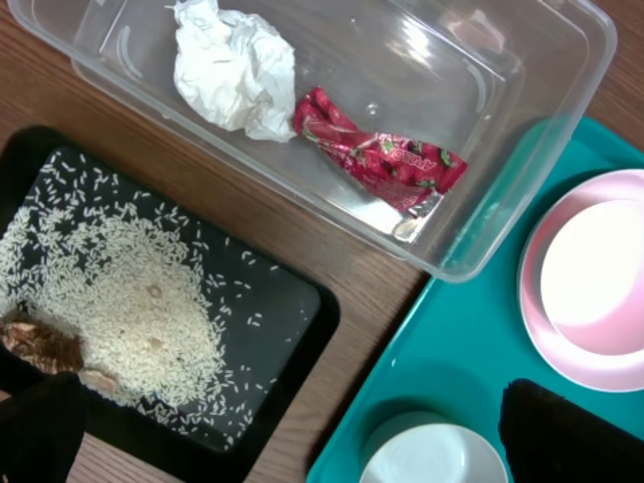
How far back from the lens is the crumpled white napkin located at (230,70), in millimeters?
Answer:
301 mm
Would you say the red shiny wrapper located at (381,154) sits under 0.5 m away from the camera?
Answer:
yes
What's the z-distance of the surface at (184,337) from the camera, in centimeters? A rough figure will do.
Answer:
35 cm
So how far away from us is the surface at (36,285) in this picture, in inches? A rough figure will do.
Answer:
13 in
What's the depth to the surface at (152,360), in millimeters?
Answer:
347 mm
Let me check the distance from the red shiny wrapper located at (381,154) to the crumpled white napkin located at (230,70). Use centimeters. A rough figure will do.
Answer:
12 cm
